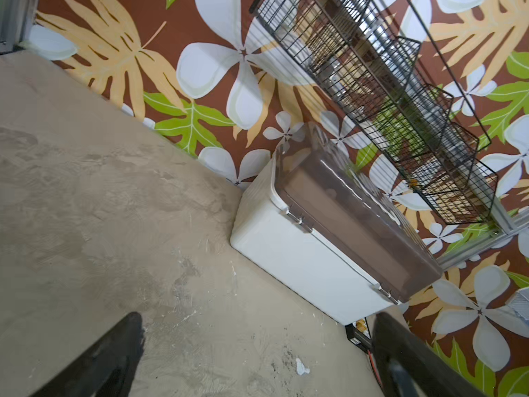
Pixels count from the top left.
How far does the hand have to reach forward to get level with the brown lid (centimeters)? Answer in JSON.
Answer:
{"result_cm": 24.3}
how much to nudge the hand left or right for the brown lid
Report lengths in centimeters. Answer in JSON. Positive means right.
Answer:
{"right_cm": 12.1}
